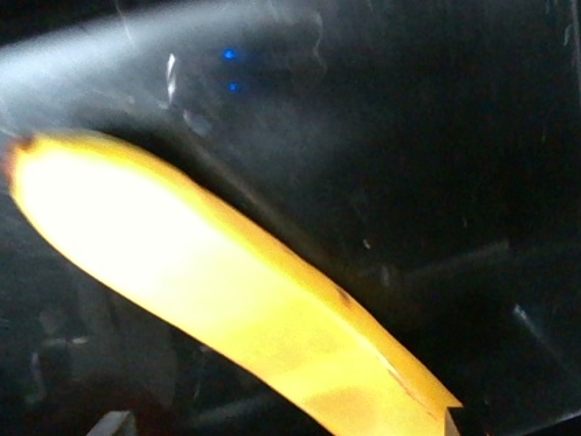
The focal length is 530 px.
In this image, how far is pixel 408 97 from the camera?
18.1cm

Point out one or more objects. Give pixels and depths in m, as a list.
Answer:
- banana [227,300]: 0.163 m
- box floor [431,163]: 0.189 m

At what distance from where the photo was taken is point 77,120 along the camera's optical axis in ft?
0.57

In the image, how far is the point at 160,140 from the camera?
0.18 meters

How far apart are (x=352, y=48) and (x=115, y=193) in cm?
8.8

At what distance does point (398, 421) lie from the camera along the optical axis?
0.18 metres

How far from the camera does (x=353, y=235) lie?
0.644 ft

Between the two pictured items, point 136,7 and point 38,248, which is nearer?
point 136,7

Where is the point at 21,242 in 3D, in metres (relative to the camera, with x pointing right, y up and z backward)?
(-0.092, -0.008, -0.188)

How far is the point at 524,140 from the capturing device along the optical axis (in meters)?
0.19

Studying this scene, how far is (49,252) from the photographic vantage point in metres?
0.19

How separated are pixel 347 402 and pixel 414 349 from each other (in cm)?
5.1

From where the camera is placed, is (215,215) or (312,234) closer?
(215,215)

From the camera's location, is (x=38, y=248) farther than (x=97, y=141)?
Yes

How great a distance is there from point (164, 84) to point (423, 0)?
0.288 feet

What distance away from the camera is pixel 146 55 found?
0.17 metres

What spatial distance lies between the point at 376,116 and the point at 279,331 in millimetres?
80

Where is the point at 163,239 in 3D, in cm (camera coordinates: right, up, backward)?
(-3.6, -0.6, -15.4)
